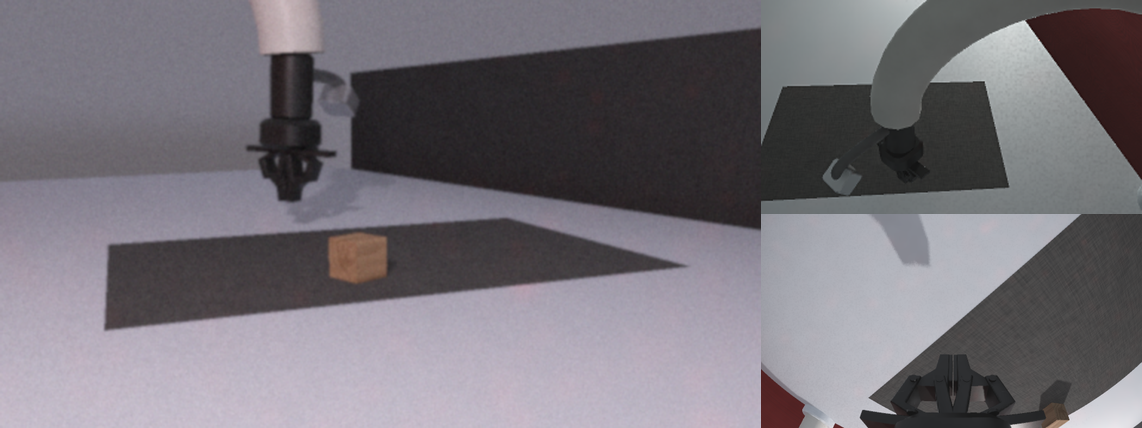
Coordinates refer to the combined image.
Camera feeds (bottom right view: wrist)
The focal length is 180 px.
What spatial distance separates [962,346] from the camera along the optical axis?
15.6 cm

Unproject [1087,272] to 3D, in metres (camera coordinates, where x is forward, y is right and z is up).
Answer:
(0.111, 0.112, 0.040)

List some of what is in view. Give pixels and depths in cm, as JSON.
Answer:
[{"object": "block", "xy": [1054, 416], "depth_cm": 18.6}]

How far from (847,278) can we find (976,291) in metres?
0.106

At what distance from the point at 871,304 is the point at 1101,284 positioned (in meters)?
0.203

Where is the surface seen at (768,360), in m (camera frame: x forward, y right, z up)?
(0.220, -0.386, -0.083)

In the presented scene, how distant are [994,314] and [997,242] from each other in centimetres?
5.6

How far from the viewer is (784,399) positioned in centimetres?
33.6

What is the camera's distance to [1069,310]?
0.430 feet

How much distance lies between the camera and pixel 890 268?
123 millimetres

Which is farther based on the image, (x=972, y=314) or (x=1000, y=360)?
(x=1000, y=360)

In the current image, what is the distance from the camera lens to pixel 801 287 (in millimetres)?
132

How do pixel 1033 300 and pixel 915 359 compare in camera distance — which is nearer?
pixel 1033 300

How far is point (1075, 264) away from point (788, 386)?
1.738 ft

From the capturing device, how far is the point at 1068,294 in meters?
0.123

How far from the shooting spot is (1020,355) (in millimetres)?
159

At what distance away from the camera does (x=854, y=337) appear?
0.160m

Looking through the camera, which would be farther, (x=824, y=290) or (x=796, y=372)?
(x=796, y=372)
